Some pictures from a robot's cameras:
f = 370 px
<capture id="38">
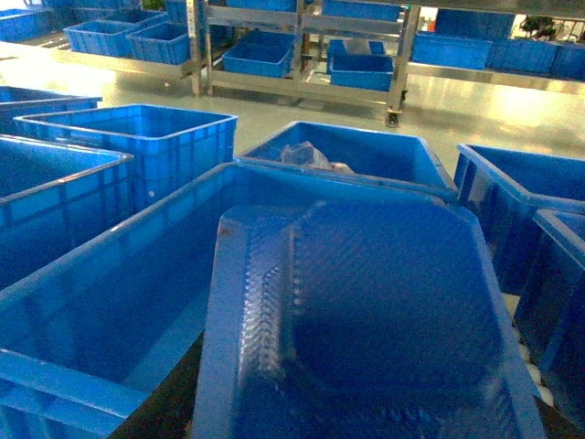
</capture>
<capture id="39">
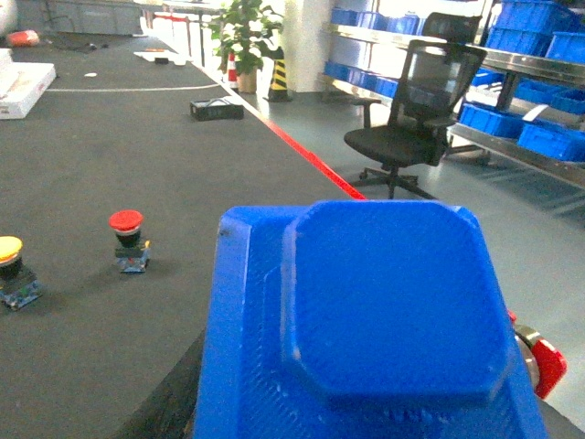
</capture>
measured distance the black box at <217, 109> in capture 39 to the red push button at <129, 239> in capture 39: 28.1 in.
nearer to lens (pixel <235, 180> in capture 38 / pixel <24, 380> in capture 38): Pixel <24, 380> in capture 38.
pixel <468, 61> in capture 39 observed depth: 82.9 in.
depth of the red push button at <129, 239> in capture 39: 18.2 in.
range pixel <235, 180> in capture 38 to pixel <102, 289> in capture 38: 11.9 in.
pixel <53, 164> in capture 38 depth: 22.9 in.
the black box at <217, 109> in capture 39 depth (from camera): 42.4 in.
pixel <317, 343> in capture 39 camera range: 2.4 in.
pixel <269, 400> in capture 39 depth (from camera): 2.4 in.
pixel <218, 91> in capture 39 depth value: 54.1 in.
